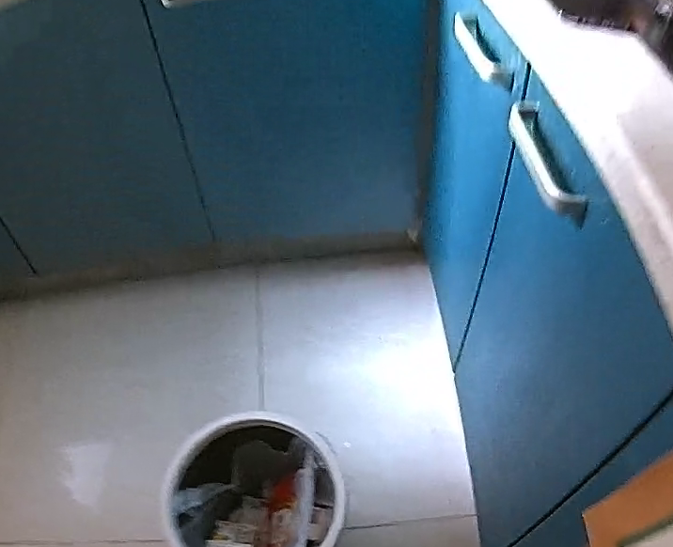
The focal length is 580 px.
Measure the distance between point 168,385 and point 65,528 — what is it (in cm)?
34.2

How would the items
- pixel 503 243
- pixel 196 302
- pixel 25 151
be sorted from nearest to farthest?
pixel 503 243, pixel 25 151, pixel 196 302

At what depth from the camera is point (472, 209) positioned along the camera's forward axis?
0.775 meters

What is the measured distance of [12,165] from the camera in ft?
3.017

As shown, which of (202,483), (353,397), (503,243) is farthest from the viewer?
(353,397)

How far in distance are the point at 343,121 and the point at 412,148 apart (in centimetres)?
13.5

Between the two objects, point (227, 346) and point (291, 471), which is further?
point (227, 346)

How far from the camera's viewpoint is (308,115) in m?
0.936

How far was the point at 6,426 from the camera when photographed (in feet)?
3.430

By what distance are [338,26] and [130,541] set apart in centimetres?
90.8

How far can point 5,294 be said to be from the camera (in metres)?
1.216

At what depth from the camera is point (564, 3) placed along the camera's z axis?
48.8cm

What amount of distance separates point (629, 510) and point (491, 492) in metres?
0.454

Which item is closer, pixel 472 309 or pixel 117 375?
pixel 472 309

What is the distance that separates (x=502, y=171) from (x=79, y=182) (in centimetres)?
72.9

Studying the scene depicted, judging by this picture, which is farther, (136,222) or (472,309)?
(136,222)

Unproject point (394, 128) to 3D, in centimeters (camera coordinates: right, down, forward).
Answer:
(9.9, -24.9, 97.6)

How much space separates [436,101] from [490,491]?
0.588 m

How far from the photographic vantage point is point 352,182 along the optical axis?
1.068 m

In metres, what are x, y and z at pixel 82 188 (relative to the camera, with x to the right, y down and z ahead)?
(-0.453, -0.171, 0.993)

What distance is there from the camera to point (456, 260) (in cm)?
90.1

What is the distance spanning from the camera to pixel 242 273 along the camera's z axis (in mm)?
1249

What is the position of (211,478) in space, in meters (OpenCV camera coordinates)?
(-0.176, 0.289, 0.782)
